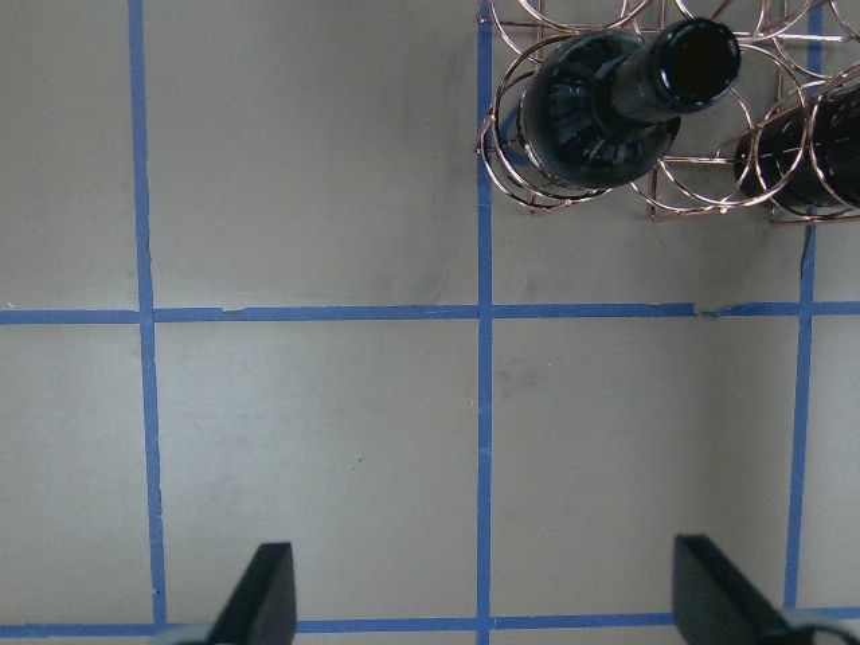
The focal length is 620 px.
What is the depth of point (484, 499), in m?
0.466
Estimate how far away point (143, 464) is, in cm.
45.7
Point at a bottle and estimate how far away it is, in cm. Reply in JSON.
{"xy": [608, 97], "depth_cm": 23.8}
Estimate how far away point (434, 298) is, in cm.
45.1
